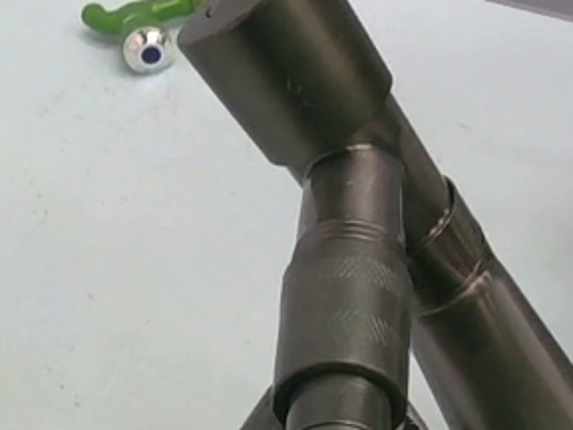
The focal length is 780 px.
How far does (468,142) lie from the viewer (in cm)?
56.1

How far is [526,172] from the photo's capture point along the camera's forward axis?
0.536m

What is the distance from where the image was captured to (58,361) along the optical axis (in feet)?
1.481

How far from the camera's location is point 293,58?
15.4 cm

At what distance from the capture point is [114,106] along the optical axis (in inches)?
24.18

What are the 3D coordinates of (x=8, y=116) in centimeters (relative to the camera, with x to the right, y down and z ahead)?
(-20.8, -7.2, 61.4)

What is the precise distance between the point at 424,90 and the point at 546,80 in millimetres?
96

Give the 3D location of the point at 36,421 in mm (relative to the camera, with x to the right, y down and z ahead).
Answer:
(-136, 113, 424)

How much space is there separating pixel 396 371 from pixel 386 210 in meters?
0.037

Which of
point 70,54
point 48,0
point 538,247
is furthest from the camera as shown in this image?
point 48,0

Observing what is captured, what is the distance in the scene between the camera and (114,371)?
444 mm

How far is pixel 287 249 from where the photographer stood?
0.500 meters

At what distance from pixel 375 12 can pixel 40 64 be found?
279 mm

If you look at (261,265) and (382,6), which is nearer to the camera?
(261,265)

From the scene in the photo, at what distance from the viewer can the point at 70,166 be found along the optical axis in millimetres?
571

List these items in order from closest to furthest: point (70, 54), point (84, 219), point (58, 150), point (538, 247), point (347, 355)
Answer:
1. point (347, 355)
2. point (538, 247)
3. point (84, 219)
4. point (58, 150)
5. point (70, 54)

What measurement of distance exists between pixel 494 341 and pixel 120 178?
42.1 centimetres

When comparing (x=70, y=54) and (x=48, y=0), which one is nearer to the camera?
(x=70, y=54)

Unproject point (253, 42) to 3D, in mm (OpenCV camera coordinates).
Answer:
(-6, -32, 153)

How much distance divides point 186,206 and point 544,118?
10.58 inches

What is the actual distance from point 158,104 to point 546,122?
11.44 inches

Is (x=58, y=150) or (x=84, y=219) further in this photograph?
(x=58, y=150)

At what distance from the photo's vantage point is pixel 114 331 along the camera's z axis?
464 millimetres
